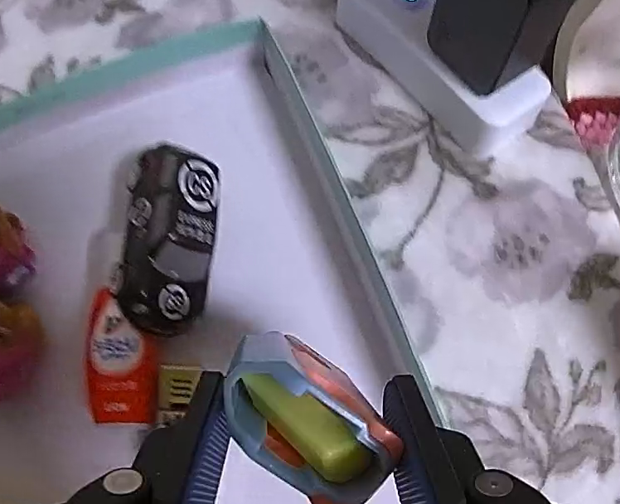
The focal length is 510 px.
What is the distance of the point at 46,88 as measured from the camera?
8.24 inches

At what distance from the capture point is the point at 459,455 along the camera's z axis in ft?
0.282

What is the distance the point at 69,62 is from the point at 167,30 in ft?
0.193

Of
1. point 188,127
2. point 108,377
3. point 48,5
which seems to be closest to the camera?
point 108,377

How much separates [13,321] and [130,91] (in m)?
0.123

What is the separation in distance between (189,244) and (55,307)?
74 millimetres

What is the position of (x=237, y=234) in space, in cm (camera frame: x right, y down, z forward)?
(-3.0, -0.7, 21.2)

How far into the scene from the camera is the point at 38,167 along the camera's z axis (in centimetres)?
22.2

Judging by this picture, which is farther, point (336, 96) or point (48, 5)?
point (48, 5)

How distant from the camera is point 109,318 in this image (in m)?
0.175

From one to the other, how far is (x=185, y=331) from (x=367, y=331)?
0.235 feet

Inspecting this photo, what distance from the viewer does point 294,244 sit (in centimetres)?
21.1

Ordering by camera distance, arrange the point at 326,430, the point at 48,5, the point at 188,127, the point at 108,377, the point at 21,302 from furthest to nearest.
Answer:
the point at 48,5, the point at 188,127, the point at 21,302, the point at 108,377, the point at 326,430

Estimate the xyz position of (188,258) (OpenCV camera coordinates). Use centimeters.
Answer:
(-4.3, 0.2, 17.7)

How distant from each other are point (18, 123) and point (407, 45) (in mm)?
192

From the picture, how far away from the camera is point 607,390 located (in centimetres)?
19.1

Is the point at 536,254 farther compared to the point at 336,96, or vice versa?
the point at 336,96

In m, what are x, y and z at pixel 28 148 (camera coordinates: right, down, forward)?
(-0.141, -0.052, 0.226)

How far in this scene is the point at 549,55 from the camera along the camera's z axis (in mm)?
252

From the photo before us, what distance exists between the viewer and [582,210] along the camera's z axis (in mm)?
223

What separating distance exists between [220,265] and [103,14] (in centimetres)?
18.1

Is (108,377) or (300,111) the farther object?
(300,111)

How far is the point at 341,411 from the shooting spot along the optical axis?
98 millimetres
